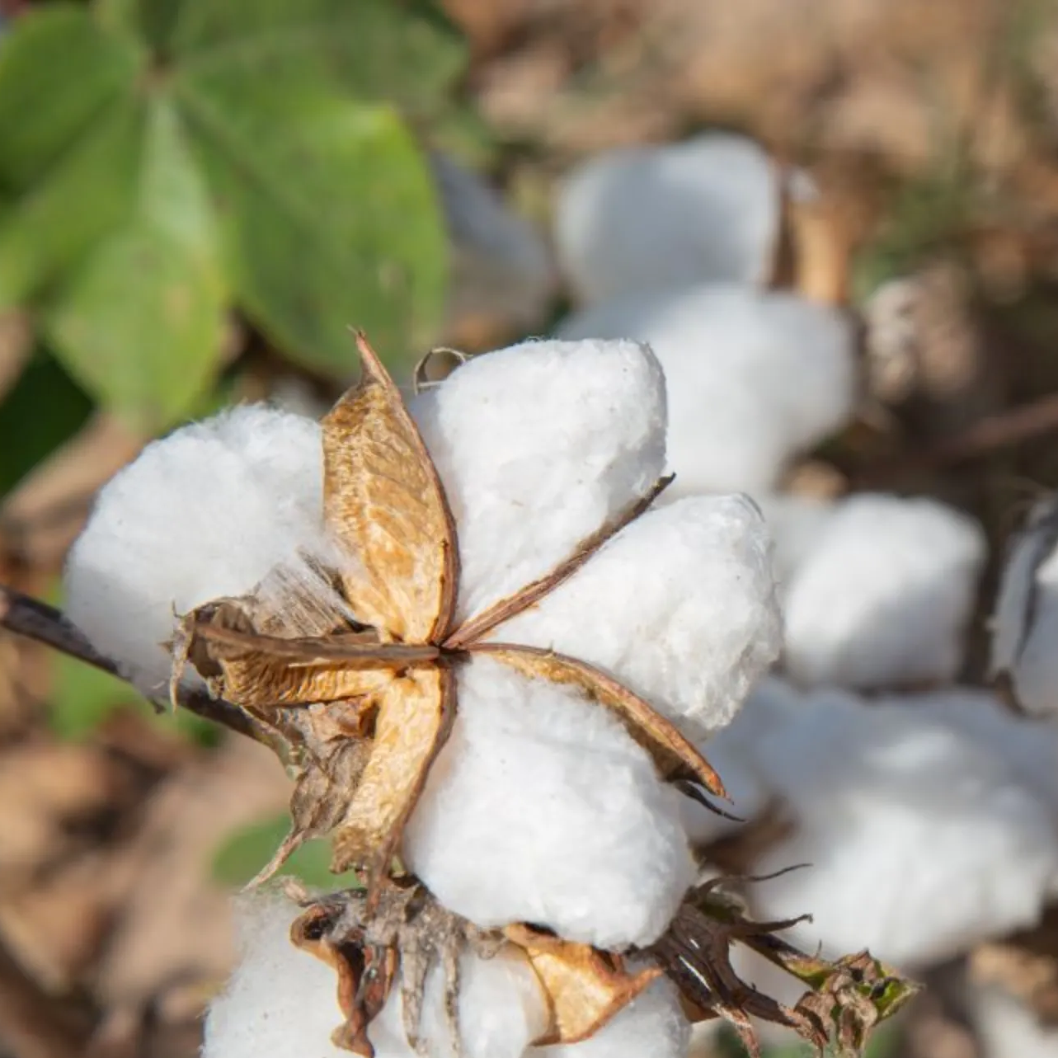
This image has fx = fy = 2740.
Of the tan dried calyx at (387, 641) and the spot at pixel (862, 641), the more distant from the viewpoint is the spot at pixel (862, 641).
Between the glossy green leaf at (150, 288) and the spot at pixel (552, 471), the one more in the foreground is the spot at pixel (552, 471).
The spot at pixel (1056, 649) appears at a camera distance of 35.3 cm.
